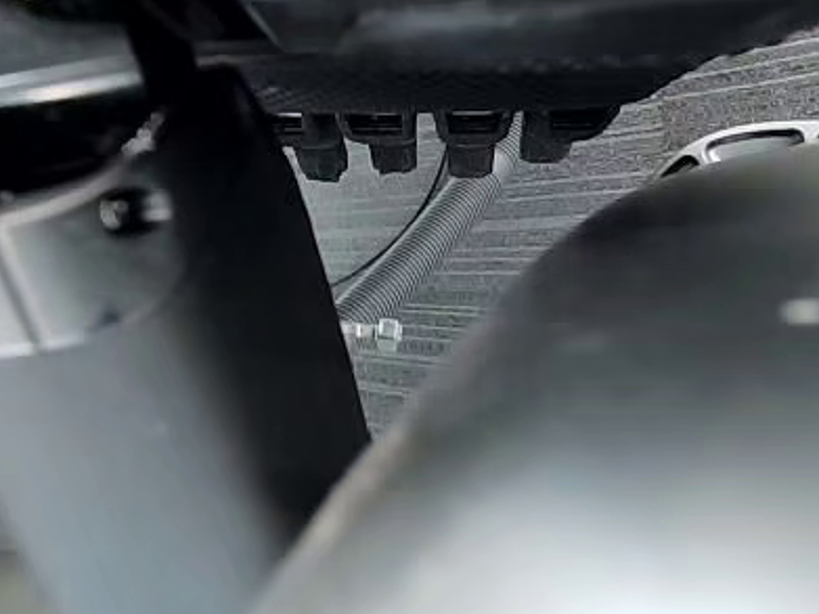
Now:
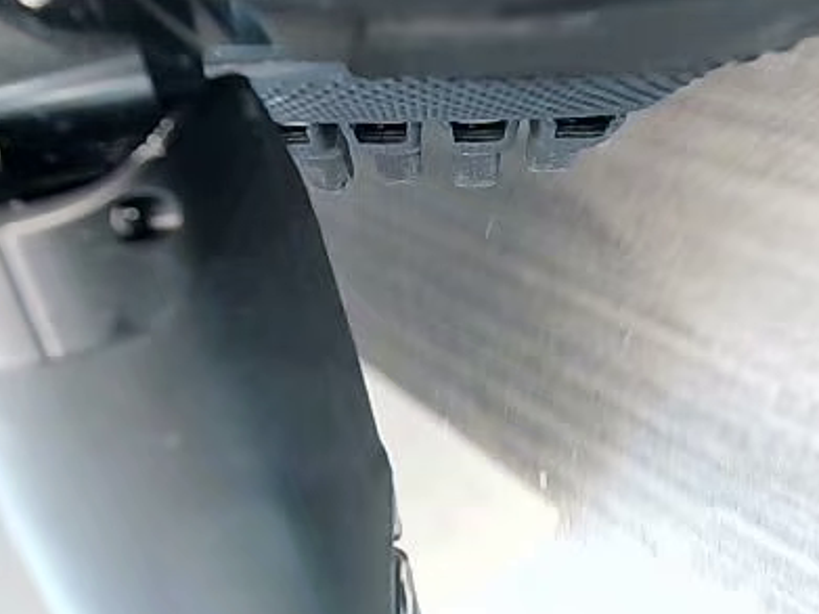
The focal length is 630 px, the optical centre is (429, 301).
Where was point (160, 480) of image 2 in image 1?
moved
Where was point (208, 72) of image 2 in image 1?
on the gripper
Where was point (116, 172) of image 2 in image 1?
on the gripper
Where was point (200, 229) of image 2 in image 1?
on the gripper
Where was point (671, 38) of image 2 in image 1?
on the gripper
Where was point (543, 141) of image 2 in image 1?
on the gripper
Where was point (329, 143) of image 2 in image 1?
on the gripper
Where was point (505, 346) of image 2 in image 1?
out of view
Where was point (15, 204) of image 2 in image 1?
on the gripper
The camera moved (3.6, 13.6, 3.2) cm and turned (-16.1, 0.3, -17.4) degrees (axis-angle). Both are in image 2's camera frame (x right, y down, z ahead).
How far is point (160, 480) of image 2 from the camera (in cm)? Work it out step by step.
Match in image 1: it moved, so can't triangulate
Depth by eye ≈ 5.7 cm
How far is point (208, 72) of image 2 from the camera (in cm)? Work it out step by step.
Match in image 1: it moves with the camera, so can't triangulate
Depth by eye ≈ 6.2 cm
